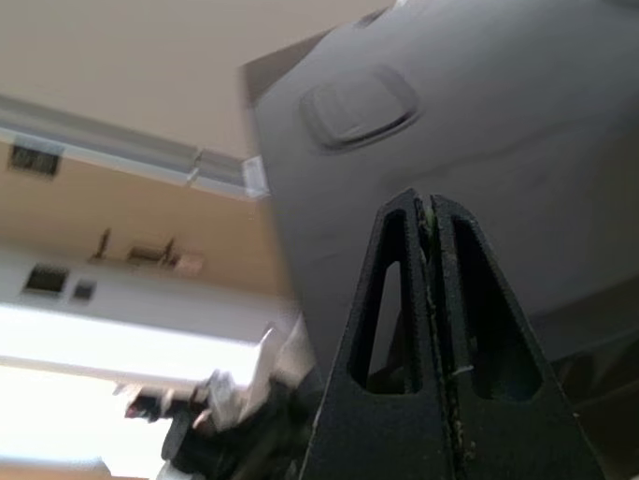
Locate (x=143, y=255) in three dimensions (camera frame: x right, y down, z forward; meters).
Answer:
(-0.873, 0.081, 3.121)

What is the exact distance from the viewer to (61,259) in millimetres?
3070

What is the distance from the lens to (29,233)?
3007 millimetres

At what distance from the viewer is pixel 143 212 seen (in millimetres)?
3004

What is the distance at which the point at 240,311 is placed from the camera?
318.5 centimetres

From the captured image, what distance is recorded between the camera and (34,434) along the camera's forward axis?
3.142 metres

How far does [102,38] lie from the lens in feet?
3.708

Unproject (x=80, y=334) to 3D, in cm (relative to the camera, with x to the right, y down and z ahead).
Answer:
(-107.1, 42.8, 283.4)

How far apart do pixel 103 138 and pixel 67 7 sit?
0.241 metres

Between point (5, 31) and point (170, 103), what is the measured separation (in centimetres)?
29.6

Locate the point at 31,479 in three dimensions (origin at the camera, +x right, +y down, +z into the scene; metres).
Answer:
(-1.422, 1.189, 3.119)

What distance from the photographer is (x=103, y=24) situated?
111.8 cm

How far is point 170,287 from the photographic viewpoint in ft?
10.371

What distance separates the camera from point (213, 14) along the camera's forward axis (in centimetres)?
113.6

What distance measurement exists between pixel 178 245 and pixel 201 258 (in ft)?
0.430
